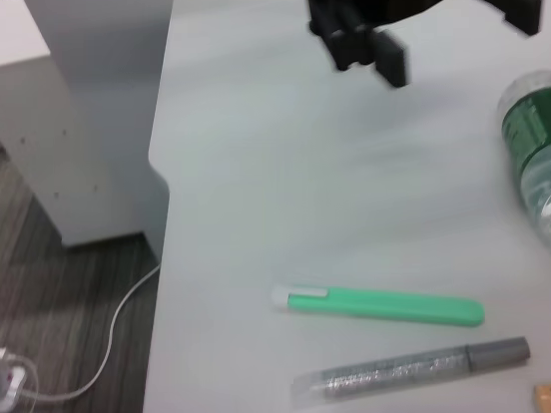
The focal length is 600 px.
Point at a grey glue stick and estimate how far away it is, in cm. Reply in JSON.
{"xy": [413, 370], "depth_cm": 32.8}
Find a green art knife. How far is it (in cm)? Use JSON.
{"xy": [383, 306], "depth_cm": 36.3}
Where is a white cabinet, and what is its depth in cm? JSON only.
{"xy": [65, 136], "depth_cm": 137.7}
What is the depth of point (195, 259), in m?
0.43
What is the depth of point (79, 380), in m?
1.31
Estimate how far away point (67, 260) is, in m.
1.61
